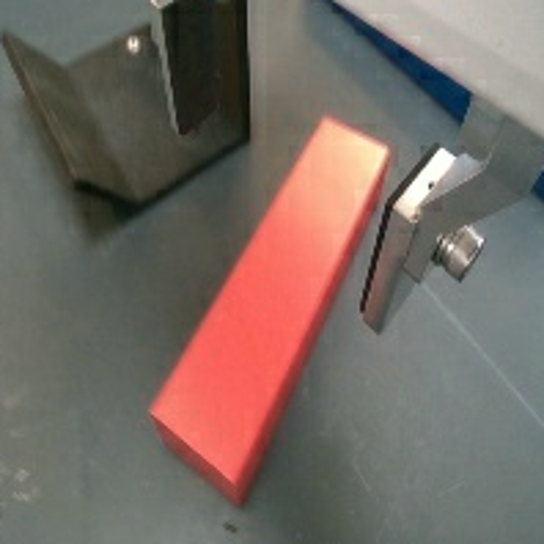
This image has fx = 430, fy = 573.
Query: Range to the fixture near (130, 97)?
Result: Maybe 0.275 m.
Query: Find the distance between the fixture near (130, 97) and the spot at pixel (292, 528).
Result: It comes to 0.217 m.
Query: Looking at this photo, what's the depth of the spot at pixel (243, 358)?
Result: It's 0.173 m away.
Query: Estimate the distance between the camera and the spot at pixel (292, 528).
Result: It's about 0.169 m away.
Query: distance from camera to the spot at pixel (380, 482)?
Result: Estimated at 0.177 m.
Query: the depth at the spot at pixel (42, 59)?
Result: I'd estimate 0.271 m.
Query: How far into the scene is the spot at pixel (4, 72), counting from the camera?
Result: 0.300 m or so.
